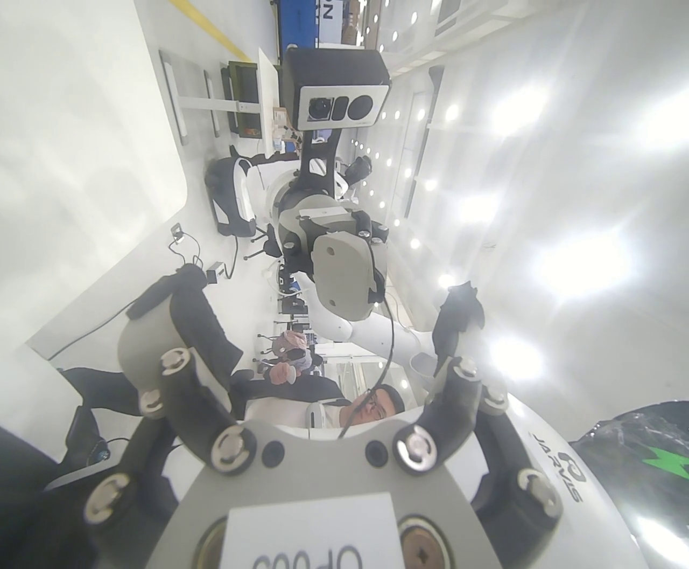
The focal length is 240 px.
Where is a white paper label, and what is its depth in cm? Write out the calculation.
Location: (352, 532)
Opposite edges: (226, 530), (397, 530)
Apparent size = 397 - 226 = 171 px
True size: about 3.2 cm
Distance = focal length * true size / apparent size = 240 * 3.2 / 171 = 4.5 cm
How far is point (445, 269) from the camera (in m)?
5.586
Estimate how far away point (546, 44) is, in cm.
384.0
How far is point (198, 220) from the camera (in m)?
1.885
